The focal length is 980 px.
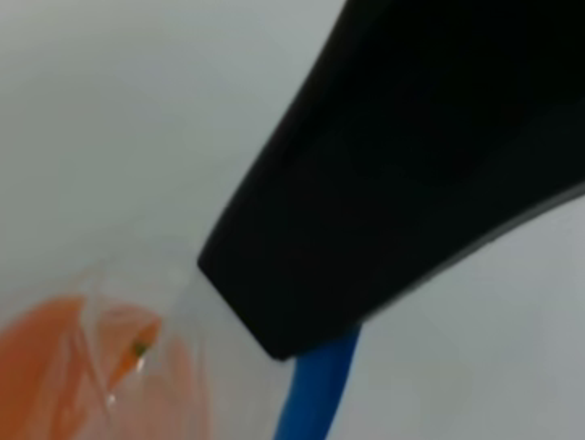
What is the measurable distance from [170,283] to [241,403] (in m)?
0.060

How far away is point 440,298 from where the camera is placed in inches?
14.21

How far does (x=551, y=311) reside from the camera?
353 mm

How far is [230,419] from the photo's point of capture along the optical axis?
0.341 meters

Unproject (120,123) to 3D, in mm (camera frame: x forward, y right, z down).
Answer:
(430, -75, -42)

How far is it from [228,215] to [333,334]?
21mm

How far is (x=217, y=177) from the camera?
40.6cm

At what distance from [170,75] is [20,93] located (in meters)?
0.069

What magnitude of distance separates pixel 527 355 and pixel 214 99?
177 mm

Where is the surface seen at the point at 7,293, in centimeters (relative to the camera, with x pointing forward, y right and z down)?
(38.3, -11.2, 2.9)

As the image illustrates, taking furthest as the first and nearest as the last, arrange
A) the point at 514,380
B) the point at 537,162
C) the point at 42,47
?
the point at 42,47 > the point at 514,380 > the point at 537,162

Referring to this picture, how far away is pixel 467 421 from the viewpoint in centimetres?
33.1

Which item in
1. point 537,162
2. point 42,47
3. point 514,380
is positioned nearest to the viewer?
point 537,162

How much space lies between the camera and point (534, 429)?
32.7cm

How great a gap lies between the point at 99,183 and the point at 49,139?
3.6cm

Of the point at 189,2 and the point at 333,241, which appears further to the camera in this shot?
the point at 189,2

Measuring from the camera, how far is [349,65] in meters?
0.123

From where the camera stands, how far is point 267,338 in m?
0.132

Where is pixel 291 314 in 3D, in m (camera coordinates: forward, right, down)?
(0.130, 0.000, 0.013)

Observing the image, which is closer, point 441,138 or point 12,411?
point 441,138

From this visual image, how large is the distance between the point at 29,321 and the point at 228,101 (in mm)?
131

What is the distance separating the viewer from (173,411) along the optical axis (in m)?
0.345

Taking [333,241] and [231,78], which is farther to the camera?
[231,78]
